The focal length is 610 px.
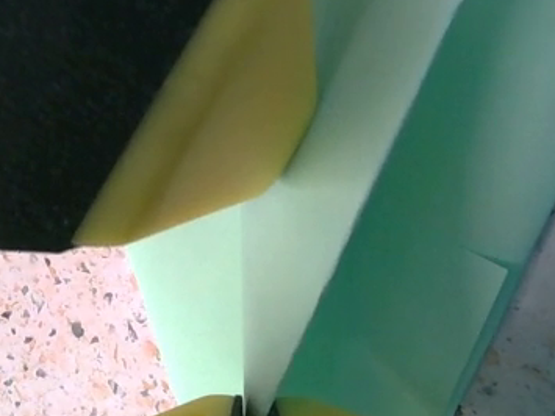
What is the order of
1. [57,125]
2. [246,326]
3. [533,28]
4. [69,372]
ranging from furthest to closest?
[69,372] → [246,326] → [533,28] → [57,125]

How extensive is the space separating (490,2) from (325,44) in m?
0.026

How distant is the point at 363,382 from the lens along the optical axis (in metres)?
0.107

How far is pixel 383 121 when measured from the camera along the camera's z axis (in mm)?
98

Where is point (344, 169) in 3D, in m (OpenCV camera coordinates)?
(0.011, -0.006, 0.099)

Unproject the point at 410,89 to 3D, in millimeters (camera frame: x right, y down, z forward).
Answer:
(21, -19, 97)

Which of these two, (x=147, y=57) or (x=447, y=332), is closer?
(x=147, y=57)

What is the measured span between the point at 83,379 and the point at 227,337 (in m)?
0.039

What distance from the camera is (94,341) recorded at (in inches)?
5.23

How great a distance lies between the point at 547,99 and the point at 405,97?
2.1 centimetres

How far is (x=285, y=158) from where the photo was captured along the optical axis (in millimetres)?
88

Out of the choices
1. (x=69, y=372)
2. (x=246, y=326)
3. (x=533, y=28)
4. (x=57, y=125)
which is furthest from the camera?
(x=69, y=372)

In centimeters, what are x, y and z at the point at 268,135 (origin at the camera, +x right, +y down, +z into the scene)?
(-0.1, -0.9, 7.6)

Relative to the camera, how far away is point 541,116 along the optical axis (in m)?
0.093

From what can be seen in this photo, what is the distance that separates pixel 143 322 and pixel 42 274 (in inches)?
1.20

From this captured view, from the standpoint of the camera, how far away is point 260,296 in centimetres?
11.1

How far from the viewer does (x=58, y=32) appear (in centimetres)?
4.5

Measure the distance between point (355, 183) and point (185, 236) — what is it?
4.0 cm

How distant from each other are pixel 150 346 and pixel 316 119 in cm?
6.0

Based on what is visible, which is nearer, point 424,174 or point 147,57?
point 147,57

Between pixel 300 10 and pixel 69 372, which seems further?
pixel 69 372

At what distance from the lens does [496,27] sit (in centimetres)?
9.6

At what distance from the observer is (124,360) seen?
0.425ft
